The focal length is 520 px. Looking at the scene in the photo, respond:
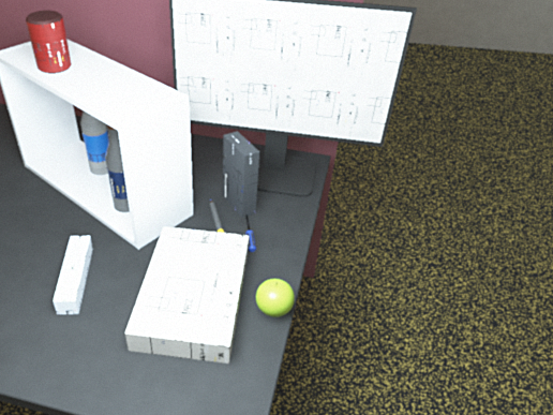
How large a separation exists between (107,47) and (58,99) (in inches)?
11.69

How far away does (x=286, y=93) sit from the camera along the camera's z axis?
49.81 inches

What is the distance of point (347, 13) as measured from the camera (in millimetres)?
1140

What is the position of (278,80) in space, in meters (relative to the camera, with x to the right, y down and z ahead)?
(0.001, -0.292, 1.249)

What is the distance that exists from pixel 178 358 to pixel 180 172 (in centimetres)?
41.7

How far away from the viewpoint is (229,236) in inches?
44.28

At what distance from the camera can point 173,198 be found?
46.02 inches

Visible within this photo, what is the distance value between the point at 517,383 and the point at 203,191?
115.7 centimetres

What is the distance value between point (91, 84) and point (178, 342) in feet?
1.867

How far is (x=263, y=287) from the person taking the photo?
3.292 feet

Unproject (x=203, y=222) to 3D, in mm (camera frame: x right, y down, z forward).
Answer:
(-175, 36, 1236)

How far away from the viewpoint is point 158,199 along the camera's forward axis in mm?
1129

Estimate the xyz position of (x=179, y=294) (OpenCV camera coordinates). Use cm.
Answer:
(-18.6, 16.6, 98.3)

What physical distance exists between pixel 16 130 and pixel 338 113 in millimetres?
800

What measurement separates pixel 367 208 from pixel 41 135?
1416 mm

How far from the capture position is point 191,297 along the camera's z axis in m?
0.979

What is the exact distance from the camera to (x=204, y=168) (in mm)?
1410

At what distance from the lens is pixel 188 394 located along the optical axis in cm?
87.5
